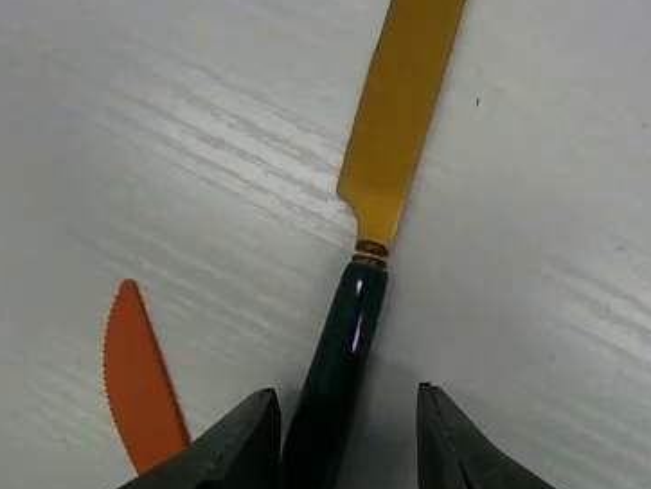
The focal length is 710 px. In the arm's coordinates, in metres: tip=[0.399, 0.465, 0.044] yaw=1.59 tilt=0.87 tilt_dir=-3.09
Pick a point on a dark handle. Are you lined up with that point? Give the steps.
Dark handle: pixel (333, 398)
Going straight down, the gripper lands at: (347, 404)
Offset right in the image ≈ -0.002 m
Offset up in the image ≈ 0.002 m
Image right, in the arm's axes = (cos(yaw), sin(yaw)) = (cos(1.59), sin(1.59)) = (-0.019, 1.000)
Image up, in the arm's axes = (-sin(yaw), cos(yaw)) = (-1.000, -0.019)
Move = offset right · image right + offset up · image up = -0.002 · (-0.019, 1.000) + 0.002 · (-1.000, -0.019) = (-0.002, -0.002) m
Target = tip + move = (0.399, 0.465) + (-0.002, -0.002) = (0.397, 0.463) m
Length of the move = √((-0.002)² + (-0.002)²) = 0.003 m
Lined up (within 0.02 m)? 0.003 < 0.02, so yes
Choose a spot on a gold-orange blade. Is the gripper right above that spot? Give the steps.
Gold-orange blade: pixel (414, 47)
Going straight down, the gripper lands at: (347, 404)
Offset right in the image ≈ 0.015 m
Offset up in the image ≈ 0.074 m
Image right, in the arm's axes = (cos(yaw), sin(yaw)) = (cos(1.59), sin(1.59)) = (-0.019, 1.000)
Image up, in the arm's axes = (-sin(yaw), cos(yaw)) = (-1.000, -0.019)
Move = offset right · image right + offset up · image up = 0.015 · (-0.019, 1.000) + 0.074 · (-1.000, -0.019) = (-0.074, 0.014) m
Target = tip + move = (0.399, 0.465) + (-0.074, 0.014) = (0.325, 0.479) m
Length of the move = √((-0.074)² + 0.014²) = 0.075 m
Lined up (within 0.02 m)? 0.075 ≥ 0.02, so no
